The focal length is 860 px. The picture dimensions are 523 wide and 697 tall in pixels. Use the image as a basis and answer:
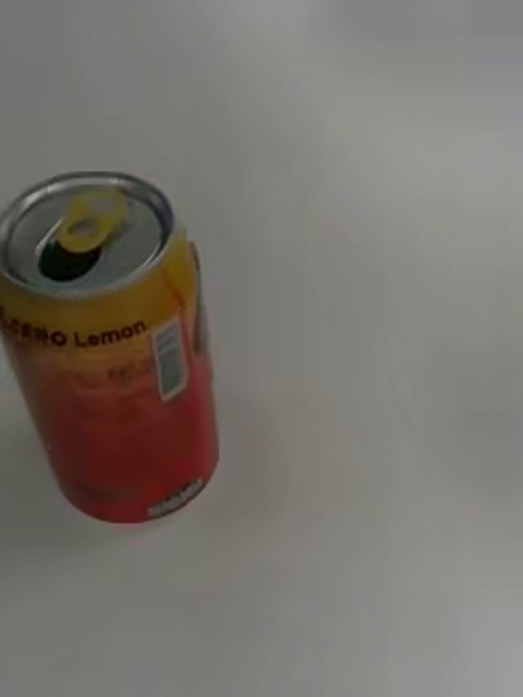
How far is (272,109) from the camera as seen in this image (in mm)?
516

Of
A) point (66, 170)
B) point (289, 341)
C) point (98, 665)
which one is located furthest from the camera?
point (66, 170)

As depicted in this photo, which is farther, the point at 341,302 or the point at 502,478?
the point at 341,302

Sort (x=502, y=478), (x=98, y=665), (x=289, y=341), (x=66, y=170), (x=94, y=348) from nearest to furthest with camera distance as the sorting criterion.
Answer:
1. (x=94, y=348)
2. (x=98, y=665)
3. (x=502, y=478)
4. (x=289, y=341)
5. (x=66, y=170)

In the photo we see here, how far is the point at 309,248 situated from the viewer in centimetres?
43.4

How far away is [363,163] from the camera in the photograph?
0.480 m

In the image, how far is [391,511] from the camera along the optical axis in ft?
1.093

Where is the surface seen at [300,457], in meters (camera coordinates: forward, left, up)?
(0.350, -0.016, -0.045)

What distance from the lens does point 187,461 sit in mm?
315

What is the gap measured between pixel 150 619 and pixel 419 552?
0.340 ft

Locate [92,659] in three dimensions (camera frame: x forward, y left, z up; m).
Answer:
(0.295, 0.059, -0.109)

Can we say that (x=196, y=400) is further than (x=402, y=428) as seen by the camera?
No

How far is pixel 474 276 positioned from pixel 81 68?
0.947ft

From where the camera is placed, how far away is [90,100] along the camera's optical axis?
0.523 metres

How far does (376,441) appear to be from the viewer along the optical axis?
35.5cm

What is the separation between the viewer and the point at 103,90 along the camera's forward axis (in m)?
0.532

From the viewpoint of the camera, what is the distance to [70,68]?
0.548 meters

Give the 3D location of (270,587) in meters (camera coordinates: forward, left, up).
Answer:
(0.312, -0.003, -0.088)

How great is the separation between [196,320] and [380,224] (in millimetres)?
198

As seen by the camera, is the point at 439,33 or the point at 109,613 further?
the point at 439,33

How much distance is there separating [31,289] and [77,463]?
0.261 ft

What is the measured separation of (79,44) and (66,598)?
391mm

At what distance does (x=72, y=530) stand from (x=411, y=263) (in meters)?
0.210
